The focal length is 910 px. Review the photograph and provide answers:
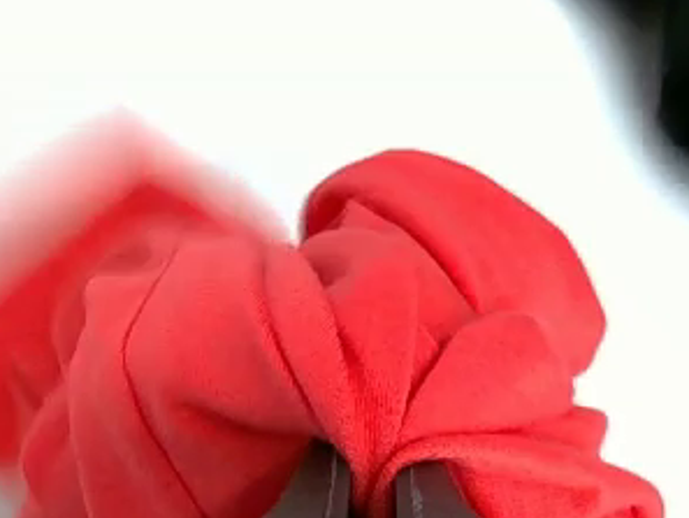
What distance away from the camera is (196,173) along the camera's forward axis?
43.3 centimetres

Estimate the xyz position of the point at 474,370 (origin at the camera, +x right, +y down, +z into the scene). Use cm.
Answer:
(2.1, 1.8, 14.8)

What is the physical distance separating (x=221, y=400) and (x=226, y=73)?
0.322 m

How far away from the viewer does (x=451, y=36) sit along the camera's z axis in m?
0.479

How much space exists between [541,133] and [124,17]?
0.699 feet

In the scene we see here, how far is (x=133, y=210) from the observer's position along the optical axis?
421mm

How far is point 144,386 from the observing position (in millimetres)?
156

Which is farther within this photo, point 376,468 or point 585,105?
point 585,105

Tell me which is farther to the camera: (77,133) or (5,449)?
(77,133)

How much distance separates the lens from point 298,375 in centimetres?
14.6

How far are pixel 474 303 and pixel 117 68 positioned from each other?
323mm

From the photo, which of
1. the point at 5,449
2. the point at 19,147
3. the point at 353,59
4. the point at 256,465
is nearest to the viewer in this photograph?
the point at 256,465

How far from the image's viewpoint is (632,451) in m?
0.429

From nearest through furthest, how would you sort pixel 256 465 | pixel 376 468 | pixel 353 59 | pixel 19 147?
pixel 376 468 → pixel 256 465 → pixel 19 147 → pixel 353 59

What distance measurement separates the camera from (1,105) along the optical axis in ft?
1.398

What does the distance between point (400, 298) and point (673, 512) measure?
0.327 metres

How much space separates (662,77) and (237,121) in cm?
23.0

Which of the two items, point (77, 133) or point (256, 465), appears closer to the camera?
point (256, 465)

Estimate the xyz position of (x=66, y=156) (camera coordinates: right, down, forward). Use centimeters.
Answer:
(-12.6, -4.5, 42.5)

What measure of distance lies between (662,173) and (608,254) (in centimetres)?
5.8

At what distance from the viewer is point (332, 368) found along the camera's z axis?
14.4 centimetres

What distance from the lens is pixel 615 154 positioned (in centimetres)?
47.7

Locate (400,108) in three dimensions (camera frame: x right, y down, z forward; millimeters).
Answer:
(28, -74, 462)
